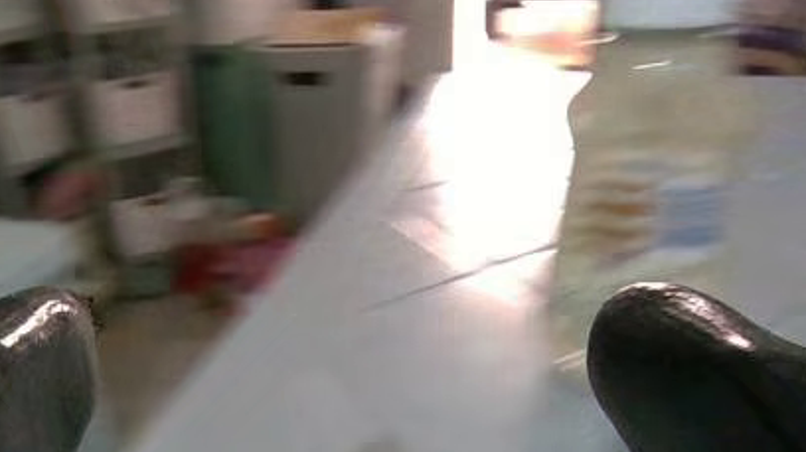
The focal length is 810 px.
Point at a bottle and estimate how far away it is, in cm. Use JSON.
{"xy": [658, 121], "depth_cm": 24.2}
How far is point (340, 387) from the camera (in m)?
0.289
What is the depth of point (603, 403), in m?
0.103
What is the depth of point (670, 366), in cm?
8.5
